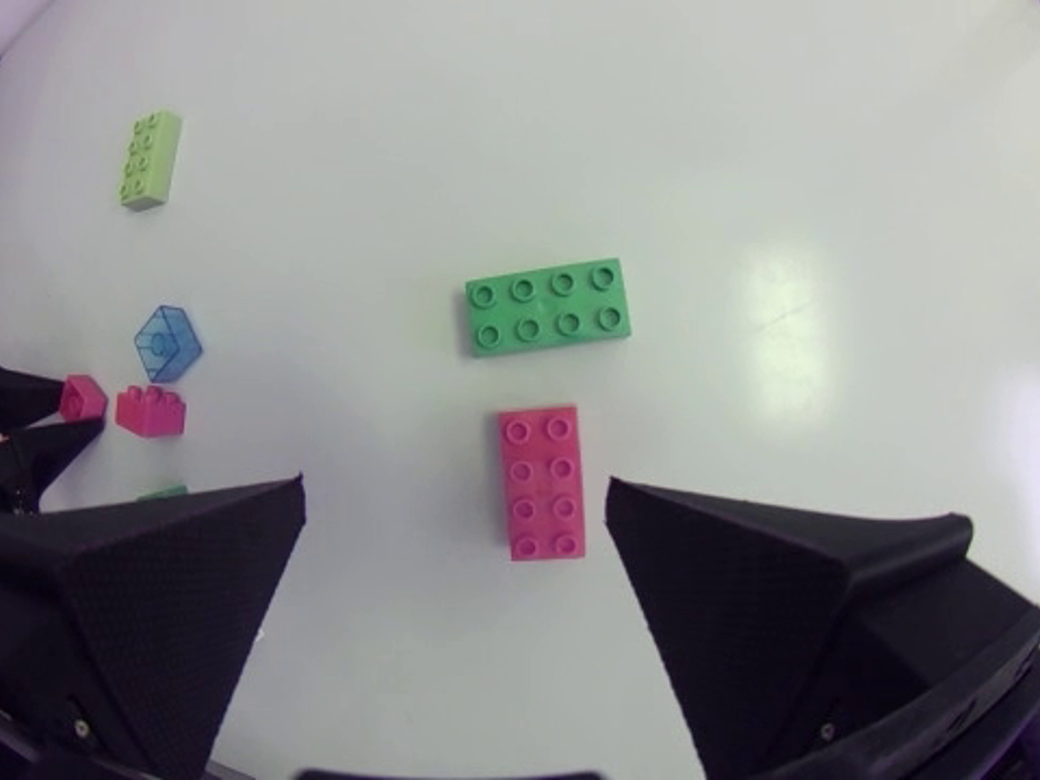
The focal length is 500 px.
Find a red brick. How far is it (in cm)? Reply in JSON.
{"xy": [542, 482], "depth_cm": 18.9}
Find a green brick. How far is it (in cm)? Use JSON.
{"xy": [544, 308], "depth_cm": 19.1}
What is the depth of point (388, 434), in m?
0.23
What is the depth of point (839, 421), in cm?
17.6
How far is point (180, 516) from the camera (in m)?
0.06
